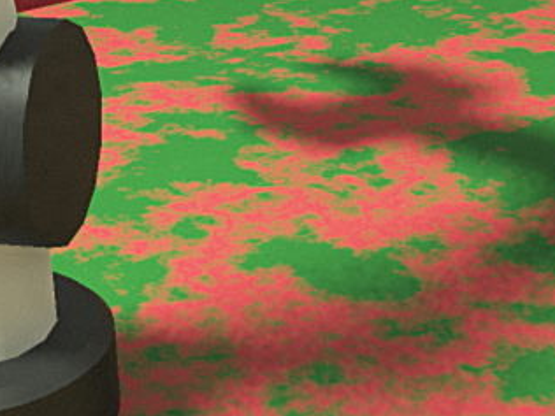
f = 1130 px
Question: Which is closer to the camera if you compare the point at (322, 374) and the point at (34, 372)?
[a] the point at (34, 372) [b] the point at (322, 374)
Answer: a

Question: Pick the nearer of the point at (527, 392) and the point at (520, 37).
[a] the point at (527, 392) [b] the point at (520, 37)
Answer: a

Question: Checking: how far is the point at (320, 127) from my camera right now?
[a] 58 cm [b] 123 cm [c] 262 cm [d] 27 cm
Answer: a

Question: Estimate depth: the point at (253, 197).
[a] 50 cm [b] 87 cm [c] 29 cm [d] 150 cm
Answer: a

